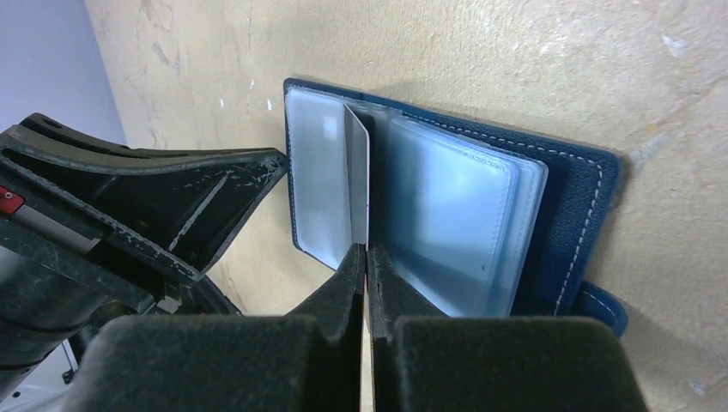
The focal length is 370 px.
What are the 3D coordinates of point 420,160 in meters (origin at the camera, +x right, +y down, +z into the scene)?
(0.018, -0.019, 0.134)

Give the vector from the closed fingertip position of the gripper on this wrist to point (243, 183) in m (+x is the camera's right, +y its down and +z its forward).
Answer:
(-0.068, -0.031, 0.055)

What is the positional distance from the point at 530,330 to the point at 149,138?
53.1 centimetres

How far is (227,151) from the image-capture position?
0.659ft

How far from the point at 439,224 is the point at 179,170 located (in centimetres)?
13.0

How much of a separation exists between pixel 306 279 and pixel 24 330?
0.475 feet

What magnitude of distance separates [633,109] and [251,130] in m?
0.22

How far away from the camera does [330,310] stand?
0.08 m

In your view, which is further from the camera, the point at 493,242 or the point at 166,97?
the point at 166,97

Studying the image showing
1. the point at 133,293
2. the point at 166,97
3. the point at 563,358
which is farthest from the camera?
the point at 166,97

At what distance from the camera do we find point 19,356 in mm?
168

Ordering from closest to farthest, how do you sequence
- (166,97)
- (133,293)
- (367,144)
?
(367,144) < (133,293) < (166,97)

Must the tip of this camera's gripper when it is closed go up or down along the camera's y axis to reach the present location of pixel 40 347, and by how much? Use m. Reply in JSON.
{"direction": "down", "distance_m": 0.048}

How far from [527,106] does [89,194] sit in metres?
0.18

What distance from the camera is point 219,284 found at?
0.43m

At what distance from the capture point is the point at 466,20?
0.12 metres

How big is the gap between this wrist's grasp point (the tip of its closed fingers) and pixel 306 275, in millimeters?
120

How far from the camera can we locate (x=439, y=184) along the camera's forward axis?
13.0 centimetres

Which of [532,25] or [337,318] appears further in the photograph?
[532,25]

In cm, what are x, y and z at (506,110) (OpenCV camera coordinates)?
(4.2, -3.2, 11.6)

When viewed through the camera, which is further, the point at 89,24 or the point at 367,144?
the point at 89,24

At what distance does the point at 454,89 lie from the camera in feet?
0.42

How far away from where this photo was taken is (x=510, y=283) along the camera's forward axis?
0.392 feet

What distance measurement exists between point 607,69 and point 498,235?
5.4 centimetres

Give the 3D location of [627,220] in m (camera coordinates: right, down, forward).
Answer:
(0.070, 0.002, 0.100)

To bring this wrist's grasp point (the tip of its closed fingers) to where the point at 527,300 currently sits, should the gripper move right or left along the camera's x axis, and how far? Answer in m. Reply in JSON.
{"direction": "right", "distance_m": 0.053}

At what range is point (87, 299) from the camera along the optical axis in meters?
0.17
